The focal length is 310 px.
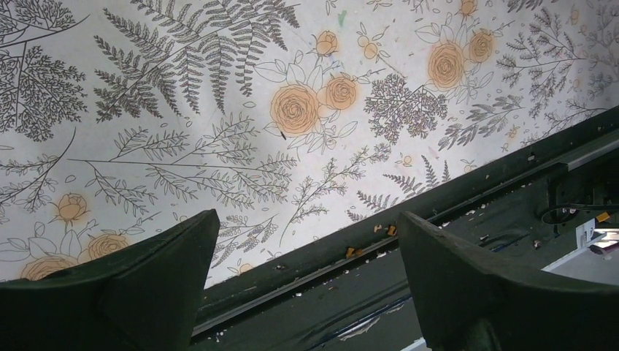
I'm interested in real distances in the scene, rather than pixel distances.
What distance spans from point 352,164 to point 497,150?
163 mm

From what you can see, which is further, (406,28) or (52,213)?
(406,28)

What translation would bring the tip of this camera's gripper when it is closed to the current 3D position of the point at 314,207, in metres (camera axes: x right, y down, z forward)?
(0.005, 0.006, 0.123)

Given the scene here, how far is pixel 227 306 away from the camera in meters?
0.276

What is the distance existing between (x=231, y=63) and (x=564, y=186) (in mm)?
379

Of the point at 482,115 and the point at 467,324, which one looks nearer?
the point at 467,324

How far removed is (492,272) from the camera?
0.253 feet

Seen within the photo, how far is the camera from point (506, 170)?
13.95 inches

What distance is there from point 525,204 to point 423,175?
0.145 m

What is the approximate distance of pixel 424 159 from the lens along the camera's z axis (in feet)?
0.972

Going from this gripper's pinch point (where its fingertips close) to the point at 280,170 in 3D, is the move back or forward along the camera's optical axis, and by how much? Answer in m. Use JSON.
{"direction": "forward", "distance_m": 0.106}

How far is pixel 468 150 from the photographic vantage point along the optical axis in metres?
0.310

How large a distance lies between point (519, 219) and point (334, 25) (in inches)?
11.52

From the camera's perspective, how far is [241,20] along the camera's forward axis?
223 millimetres

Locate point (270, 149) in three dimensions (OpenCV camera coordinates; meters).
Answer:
(-0.032, -0.023, 0.249)

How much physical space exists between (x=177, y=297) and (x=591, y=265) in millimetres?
520

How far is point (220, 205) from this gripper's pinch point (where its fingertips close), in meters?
0.120

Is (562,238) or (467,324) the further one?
(562,238)

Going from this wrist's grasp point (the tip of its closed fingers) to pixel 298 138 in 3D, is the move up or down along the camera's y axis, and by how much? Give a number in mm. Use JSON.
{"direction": "up", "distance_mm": 51}

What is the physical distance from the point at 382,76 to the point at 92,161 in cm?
22.9

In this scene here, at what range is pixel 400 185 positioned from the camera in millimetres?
294

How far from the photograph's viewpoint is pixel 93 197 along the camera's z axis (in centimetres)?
21.8

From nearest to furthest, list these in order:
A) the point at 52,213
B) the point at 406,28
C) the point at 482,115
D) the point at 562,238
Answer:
1. the point at 52,213
2. the point at 406,28
3. the point at 482,115
4. the point at 562,238

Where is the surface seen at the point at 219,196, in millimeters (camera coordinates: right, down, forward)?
(-72, 14, 245)

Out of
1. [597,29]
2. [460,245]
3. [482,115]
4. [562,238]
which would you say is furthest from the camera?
[562,238]

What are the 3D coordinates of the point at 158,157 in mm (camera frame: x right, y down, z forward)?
(-110, -15, 225)

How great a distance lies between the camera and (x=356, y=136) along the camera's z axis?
270 millimetres
